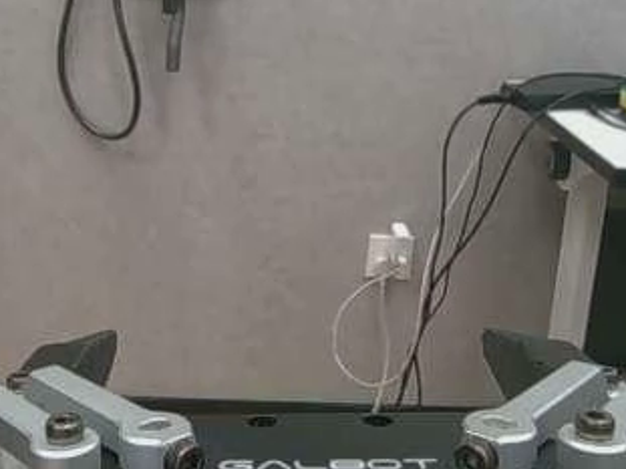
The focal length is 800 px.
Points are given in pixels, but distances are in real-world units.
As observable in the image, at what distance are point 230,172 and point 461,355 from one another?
1.927 feet

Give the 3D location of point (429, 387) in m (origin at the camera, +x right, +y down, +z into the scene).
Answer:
(0.232, 0.305, 1.646)

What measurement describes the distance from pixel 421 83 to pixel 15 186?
77.8 centimetres

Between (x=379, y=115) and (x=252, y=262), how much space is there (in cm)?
37.2

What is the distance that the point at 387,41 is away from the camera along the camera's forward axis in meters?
1.382

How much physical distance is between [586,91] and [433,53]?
1.048 feet

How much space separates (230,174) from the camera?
1466 millimetres

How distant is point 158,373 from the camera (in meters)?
1.623

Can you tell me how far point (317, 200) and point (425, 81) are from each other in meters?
0.295

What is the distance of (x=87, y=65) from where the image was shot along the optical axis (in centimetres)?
137.8

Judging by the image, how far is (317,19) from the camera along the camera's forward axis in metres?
1.362

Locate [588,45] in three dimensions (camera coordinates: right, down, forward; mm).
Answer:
(482, -333, 1396)

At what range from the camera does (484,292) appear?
156.2 centimetres

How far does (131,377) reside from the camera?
162.4 cm

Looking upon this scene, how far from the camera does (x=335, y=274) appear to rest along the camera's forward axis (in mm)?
1550

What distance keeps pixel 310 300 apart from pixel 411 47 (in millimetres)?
524

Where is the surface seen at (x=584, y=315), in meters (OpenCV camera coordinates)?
(0.427, 0.125, 1.297)

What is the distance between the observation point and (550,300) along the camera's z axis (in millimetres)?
1556
